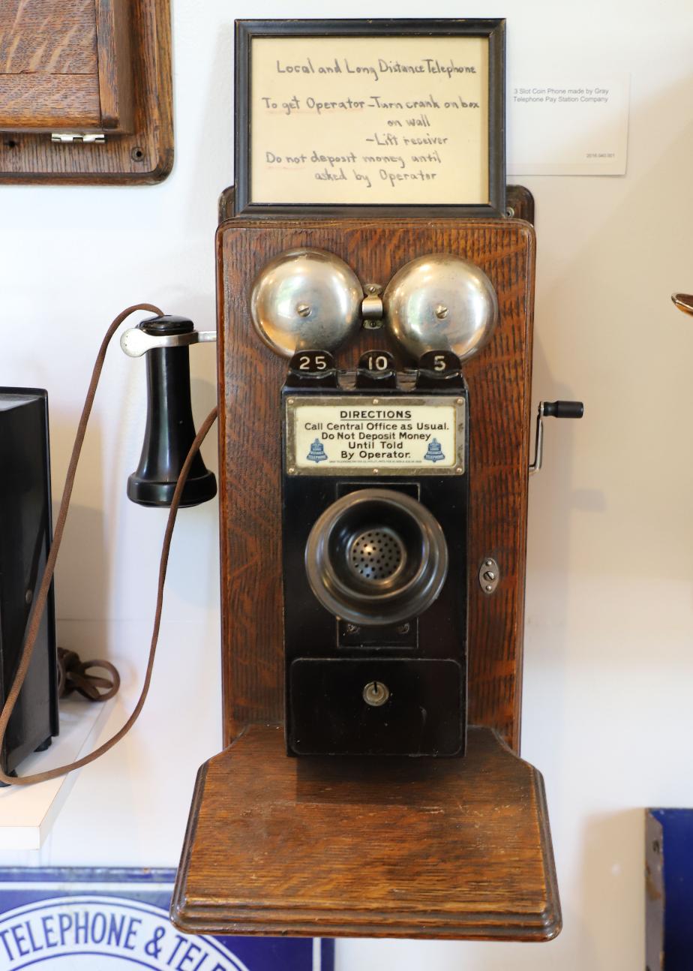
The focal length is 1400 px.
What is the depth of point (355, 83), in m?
1.07
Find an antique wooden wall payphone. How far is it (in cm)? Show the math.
Location: (369, 538)
Edge pixels: (369, 22), (376, 932)
Size in the image = √((376 − 369)² + (932 − 22)²) = 910 px
Real size ≈ 58.6 cm
Distance = focal length × real size ÷ size in the image = 1400 × 58.6 ÷ 910 = 90.2 cm
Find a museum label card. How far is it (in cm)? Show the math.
Location: (568, 126)
Edge pixels: (508, 133), (627, 121)
Size in the image = √((627 − 508)² + (133 − 121)²) = 120 px
Real size ≈ 9.3 cm
Distance = focal length × real size ÷ size in the image = 1400 × 9.3 ÷ 120 = 108.5 cm
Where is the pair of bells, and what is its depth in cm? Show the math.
Location: (403, 305)
Edge pixels: (250, 301), (497, 309)
Size in the image = √((497 − 250)² + (309 − 301)²) = 247 px
Real size ≈ 16.4 cm
Distance = focal length × real size ÷ size in the image = 1400 × 16.4 ÷ 247 = 93.0 cm
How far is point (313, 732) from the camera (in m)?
0.90
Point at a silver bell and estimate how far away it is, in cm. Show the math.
Location: (441, 306)
Edge pixels: (382, 299), (497, 313)
Size in the image = √((497 − 382)² + (313 − 299)²) = 116 px
Real size ≈ 7.6 cm
Distance = focal length × real size ÷ size in the image = 1400 × 7.6 ÷ 116 = 91.7 cm
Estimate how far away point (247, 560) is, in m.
0.98
